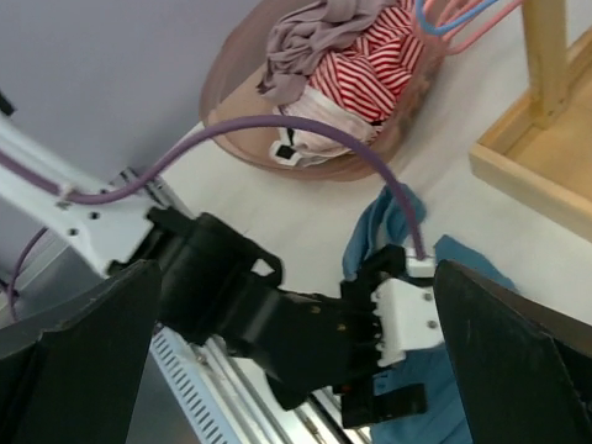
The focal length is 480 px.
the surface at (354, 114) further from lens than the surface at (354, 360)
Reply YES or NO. YES
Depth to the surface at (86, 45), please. about 75.3 cm
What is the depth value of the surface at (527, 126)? about 58.7 cm
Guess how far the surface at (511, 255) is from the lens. about 53.7 cm
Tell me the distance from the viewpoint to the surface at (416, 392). about 36.1 cm
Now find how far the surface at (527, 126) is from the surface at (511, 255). about 17.0 cm
